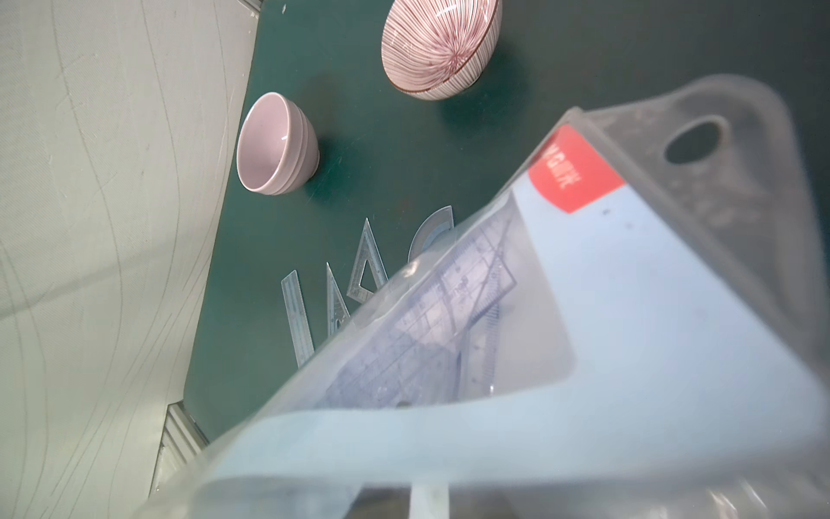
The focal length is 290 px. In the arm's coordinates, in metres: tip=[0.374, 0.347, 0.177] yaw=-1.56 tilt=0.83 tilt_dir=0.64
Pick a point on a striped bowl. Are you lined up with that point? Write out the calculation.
Striped bowl: at (439, 38)
Where the gripper would land, going straight down: (538, 355)
Gap right in the picture ≈ -0.069 m
Gap up in the picture ≈ 0.275 m
Picture right, in the arm's axes = (cos(yaw), sin(yaw)) = (cos(-1.56), sin(-1.56)) = (0.011, -1.000)
Picture up, in the arm's axes = (-sin(yaw), cos(yaw)) = (1.000, 0.011)
Move = gap right × picture right + gap up × picture up = -0.069 × (0.011, -1.000) + 0.275 × (1.000, 0.011) = (0.274, 0.072) m
Target = tip + move = (0.374, 0.347) + (0.274, 0.072) = (0.648, 0.419) m
Length of the move = √(0.274² + 0.072²) = 0.283 m
Lined up (within 0.02 m)? 0.283 ≥ 0.02, so no
